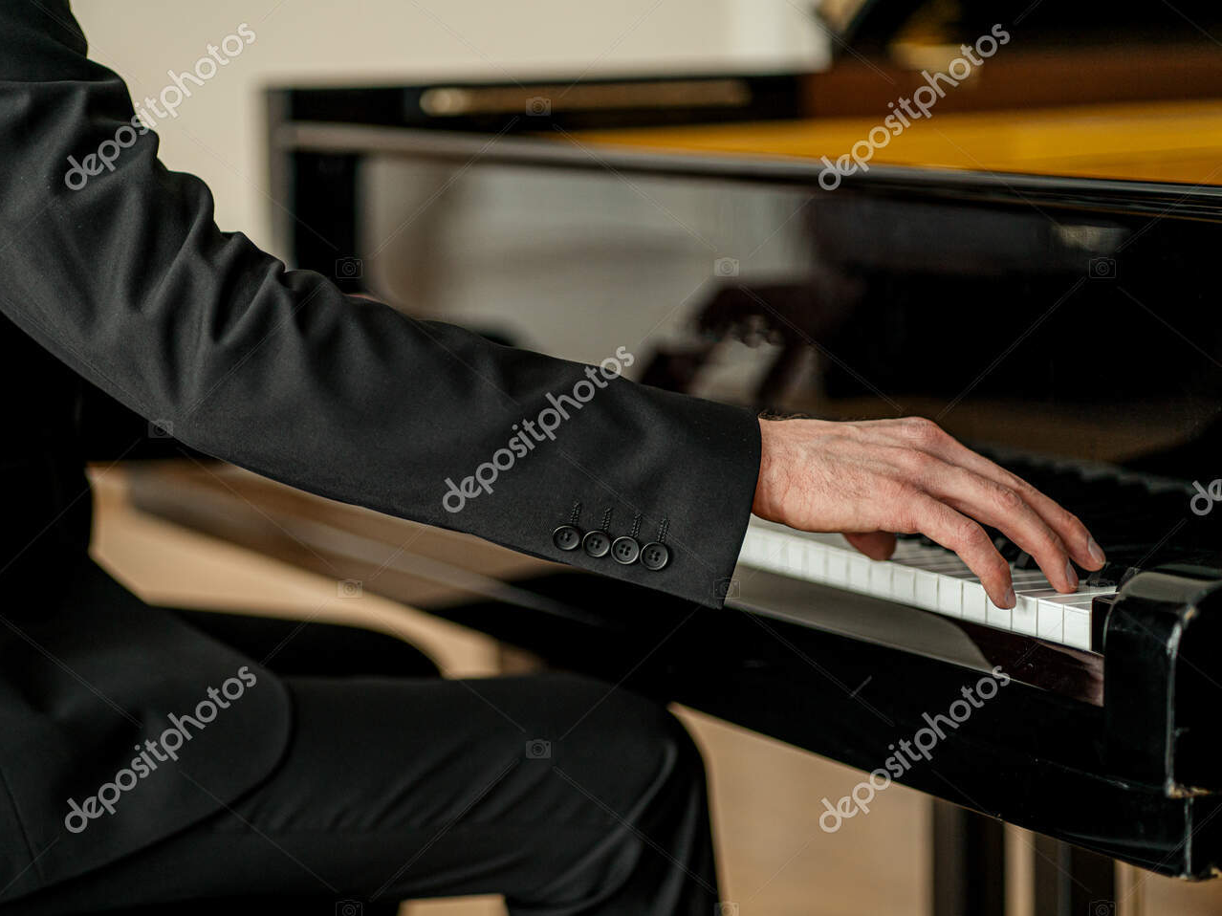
Tell me the distance from the camera to the piano keyboard.
Answer:
4.8 feet
